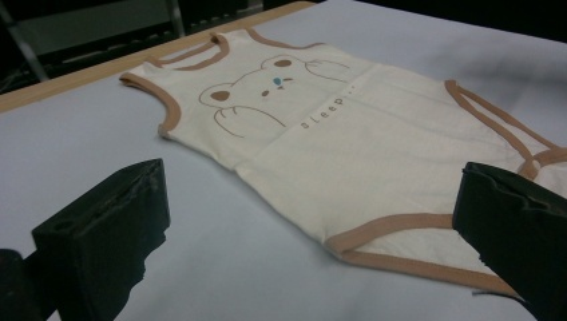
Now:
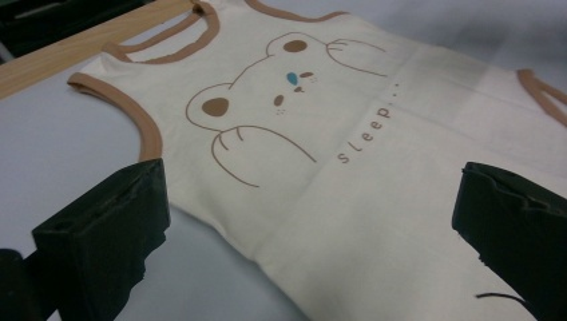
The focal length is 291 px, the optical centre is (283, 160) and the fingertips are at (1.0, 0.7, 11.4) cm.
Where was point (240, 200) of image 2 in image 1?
[230, 142]
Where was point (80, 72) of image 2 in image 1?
[129, 73]
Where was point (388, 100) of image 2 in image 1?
[344, 95]
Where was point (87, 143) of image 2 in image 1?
[130, 113]
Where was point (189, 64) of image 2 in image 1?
[204, 71]
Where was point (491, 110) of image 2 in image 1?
[419, 103]
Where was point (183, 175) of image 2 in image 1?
[193, 129]
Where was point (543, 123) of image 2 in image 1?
[456, 111]
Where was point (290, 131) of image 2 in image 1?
[270, 110]
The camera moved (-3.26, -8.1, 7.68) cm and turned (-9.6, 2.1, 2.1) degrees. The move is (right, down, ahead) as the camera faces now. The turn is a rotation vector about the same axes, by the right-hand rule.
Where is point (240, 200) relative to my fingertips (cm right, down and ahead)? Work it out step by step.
In image 1: (230, 142)
Lens distortion: small
With the camera's turn undone = (230, 142) rotated by (9.6, -2.1, -2.1) degrees = (216, 94)
Parallax in y = 94 - 200 = -106 px
Pixels from centre = 94 - 160 = -66 px
Depth = (focal length · move down - pixels from centre · move ahead) / parallax = (291 · (-8.1) - (-66) · 7.68) / (-106) = (-2357.1 - (-506.88)) / (-106) = -1850.22 / (-106) = 17.5 cm
Right of the camera = (x - centre x) · depth / focal length = (240 - 283) · 17.5 / 291 = -2.6 cm
Down from the camera = (y - centre y) · depth / focal length = (200 - 160) · 17.5 / 291 = 2.4 cm
Offset = (right, down, depth) - fingertips = (-2.6, 2.4, 17.5) - (1.0, 0.7, 11.4) = (-3.6, 1.7, 6.1) cm
If I closed now, would that point be between the fingertips? no
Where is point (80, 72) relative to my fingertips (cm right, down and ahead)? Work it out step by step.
In image 1: (129, 73)
Lens distortion: small
With the camera's turn undone = (129, 73) rotated by (9.6, -2.1, -2.1) degrees = (100, 21)
Parallax in y = 21 - 72 = -51 px
Pixels from centre = 21 - 160 = -139 px
Depth = (focal length · move down - pixels from centre · move ahead) / parallax = (291 · (-8.1) - (-139) · 7.68) / (-51) = (-2357.1 - (-1067.52)) / (-51) = -1289.58 / (-51) = 25.3 cm
Right of the camera ≈ -17.8 cm
Down from the camera ≈ -7.7 cm
Offset = (right, down, depth) - fingertips = (-17.8, -7.7, 25.3) - (1.0, 0.7, 11.4) = (-18.8, -8.4, 13.9) cm
If I closed now, would that point be between the fingertips? no
